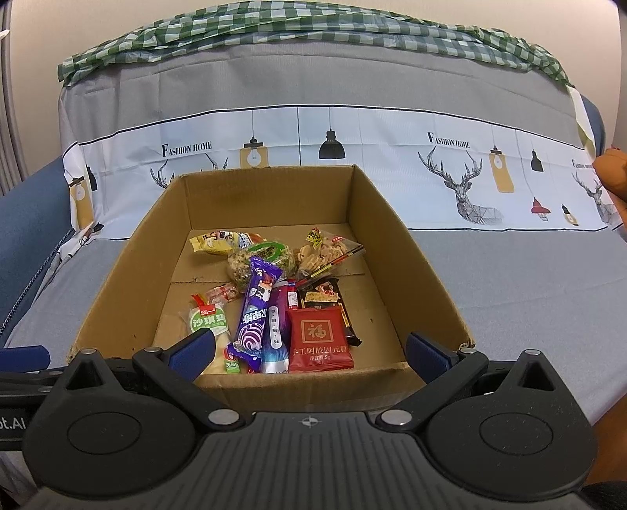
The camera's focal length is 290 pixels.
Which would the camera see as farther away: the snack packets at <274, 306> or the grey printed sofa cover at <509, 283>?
the grey printed sofa cover
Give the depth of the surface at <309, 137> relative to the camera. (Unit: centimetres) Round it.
59 centimetres
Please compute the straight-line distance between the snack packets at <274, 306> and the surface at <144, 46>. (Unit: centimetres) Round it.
65 centimetres
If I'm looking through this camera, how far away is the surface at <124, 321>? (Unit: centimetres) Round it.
23 centimetres
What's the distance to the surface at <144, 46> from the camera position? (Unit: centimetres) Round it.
45 centimetres
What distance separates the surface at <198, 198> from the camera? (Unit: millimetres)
436 millimetres
